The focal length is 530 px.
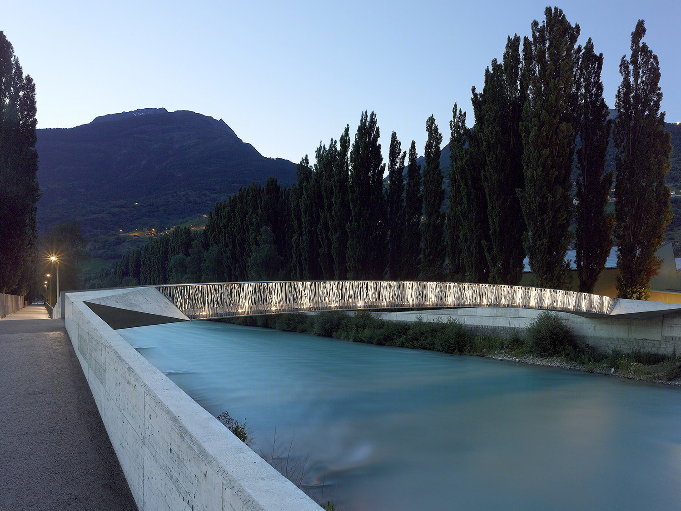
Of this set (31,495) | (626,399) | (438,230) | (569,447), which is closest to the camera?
(31,495)

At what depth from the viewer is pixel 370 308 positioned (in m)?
16.5

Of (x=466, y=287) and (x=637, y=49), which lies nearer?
(x=466, y=287)

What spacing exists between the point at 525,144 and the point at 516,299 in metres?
8.48

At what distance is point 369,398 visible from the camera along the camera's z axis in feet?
62.8

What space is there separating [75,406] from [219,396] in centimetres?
1299

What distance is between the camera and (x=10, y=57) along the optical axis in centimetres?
2676

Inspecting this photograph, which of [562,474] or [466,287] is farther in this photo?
[466,287]

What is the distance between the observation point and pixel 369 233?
3161cm

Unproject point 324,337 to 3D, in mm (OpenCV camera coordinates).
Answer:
(-1072, 5333, 34813)

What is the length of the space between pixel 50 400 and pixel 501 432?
42.3 ft

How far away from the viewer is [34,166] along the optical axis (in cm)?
2713

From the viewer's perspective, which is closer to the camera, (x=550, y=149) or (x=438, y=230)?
(x=550, y=149)

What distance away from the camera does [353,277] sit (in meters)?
31.5

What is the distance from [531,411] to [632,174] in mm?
13858

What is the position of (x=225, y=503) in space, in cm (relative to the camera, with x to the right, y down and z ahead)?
(-49, 105, 226)

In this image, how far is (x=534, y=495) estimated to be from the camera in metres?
11.3

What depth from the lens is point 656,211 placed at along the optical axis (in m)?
24.7

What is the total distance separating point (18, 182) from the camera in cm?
2579

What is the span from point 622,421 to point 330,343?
59.0 feet

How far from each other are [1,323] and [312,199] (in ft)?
76.7

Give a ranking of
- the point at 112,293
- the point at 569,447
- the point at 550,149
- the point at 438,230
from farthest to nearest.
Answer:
the point at 438,230
the point at 550,149
the point at 569,447
the point at 112,293

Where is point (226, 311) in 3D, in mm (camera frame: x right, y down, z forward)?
(-2988, 1458, 13946)
